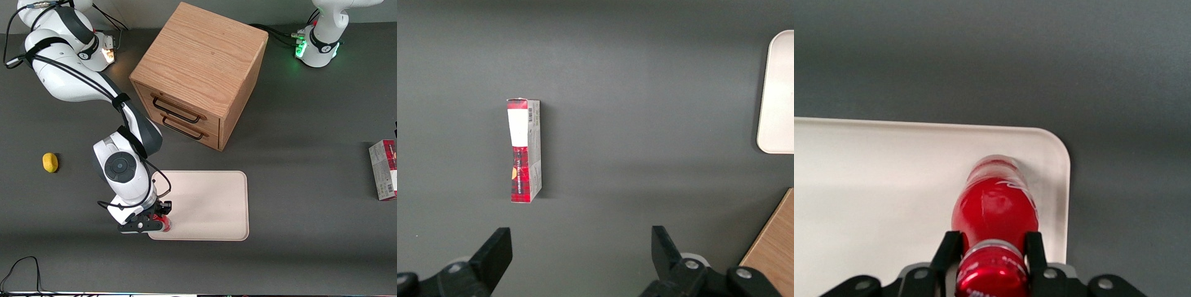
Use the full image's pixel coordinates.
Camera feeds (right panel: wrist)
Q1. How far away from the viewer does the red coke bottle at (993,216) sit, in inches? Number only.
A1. 6.0

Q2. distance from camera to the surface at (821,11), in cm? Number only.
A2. 31.1

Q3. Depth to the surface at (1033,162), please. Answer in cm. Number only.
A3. 29.5

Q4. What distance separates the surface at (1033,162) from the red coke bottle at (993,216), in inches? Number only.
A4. 5.9

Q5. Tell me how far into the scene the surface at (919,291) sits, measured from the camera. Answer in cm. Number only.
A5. 10.5

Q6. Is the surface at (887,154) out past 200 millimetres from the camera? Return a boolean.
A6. True

